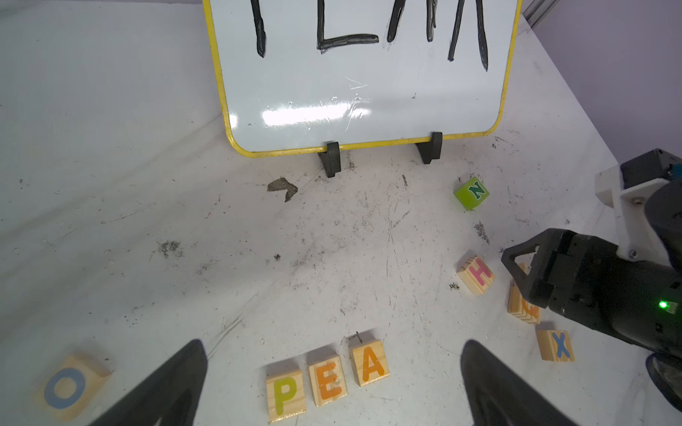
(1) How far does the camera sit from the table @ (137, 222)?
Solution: 0.237 m from the camera.
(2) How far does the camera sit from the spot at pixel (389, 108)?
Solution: 0.296 m from the camera.
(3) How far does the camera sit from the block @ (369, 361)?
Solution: 0.235 m from the camera.
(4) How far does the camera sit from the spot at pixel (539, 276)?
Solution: 0.232 m from the camera.
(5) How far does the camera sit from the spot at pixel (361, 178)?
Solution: 0.315 m from the camera.
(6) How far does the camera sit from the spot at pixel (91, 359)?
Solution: 0.197 m from the camera.
